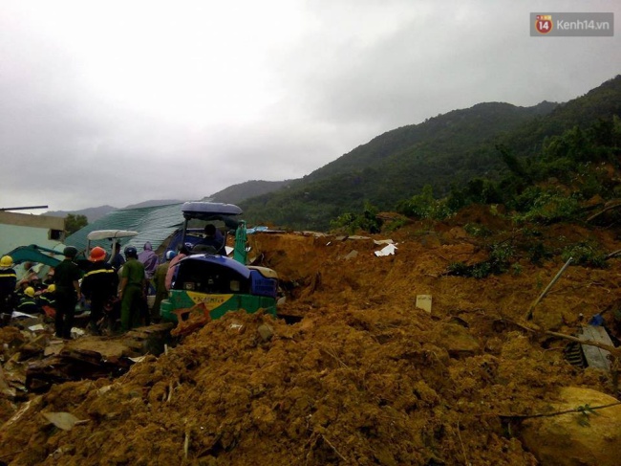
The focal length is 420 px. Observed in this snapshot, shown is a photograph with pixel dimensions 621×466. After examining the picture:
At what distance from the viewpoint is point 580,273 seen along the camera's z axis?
20.7ft

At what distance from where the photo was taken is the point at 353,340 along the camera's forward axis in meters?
4.06

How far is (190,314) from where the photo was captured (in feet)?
17.8

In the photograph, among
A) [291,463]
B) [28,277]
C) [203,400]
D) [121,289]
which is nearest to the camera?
[291,463]

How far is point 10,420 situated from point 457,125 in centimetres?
6960

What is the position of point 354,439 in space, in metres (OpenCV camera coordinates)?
(0.28, 1.30, 2.68)

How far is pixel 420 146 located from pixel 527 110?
26.6 m

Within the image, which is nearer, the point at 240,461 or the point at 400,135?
the point at 240,461

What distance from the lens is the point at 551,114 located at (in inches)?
1750

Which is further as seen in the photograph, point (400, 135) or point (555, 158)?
point (400, 135)

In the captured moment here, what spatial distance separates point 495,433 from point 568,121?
40.8 m

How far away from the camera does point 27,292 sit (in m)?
9.20

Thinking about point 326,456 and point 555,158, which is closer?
point 326,456

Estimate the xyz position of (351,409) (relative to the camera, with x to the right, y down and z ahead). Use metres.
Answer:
(0.28, 1.20, 2.90)

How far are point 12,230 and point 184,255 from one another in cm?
1364

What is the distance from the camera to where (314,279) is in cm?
939

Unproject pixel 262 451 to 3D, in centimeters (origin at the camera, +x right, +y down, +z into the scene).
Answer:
(-30, 138, 268)

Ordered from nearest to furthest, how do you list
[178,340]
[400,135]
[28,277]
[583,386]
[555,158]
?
1. [583,386]
2. [178,340]
3. [28,277]
4. [555,158]
5. [400,135]

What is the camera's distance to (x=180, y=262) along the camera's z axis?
5.93m

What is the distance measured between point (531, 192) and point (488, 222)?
3767 mm

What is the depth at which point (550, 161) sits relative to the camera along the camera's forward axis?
64.4 ft

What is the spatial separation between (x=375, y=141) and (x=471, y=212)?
2662 inches

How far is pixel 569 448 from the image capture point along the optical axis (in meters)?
2.95
